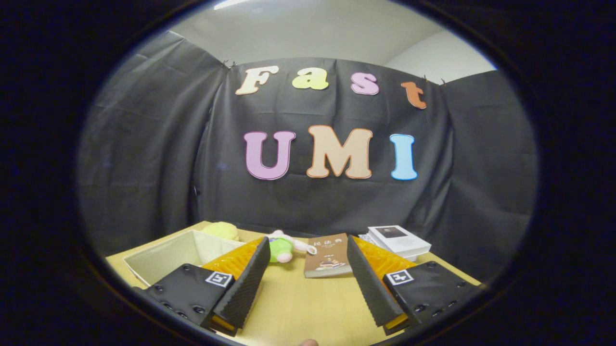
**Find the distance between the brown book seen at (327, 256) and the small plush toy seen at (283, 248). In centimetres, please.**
Roughly 15 centimetres in a straight line.

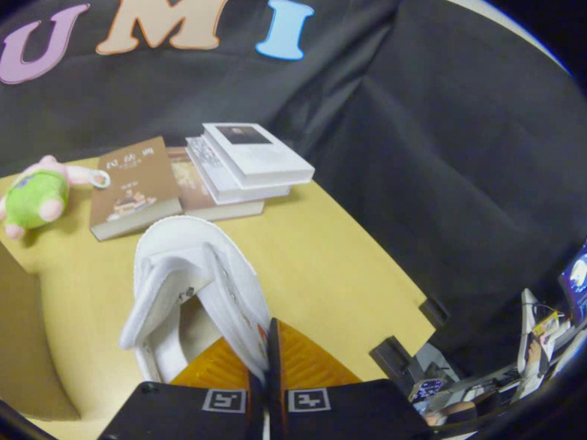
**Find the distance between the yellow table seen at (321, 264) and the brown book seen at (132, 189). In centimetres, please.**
Roughly 40 centimetres in a straight line.

